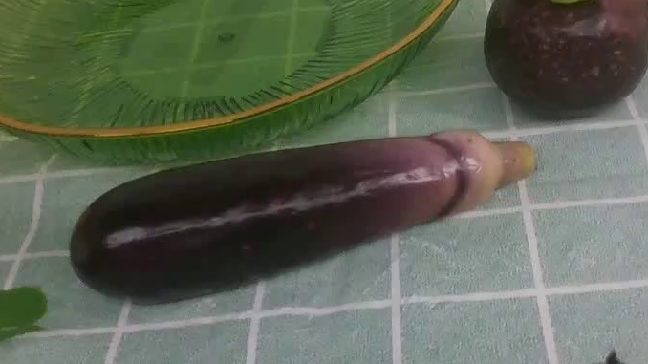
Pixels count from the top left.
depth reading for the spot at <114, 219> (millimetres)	292
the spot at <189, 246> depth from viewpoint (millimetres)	287
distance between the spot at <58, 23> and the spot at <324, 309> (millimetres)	258
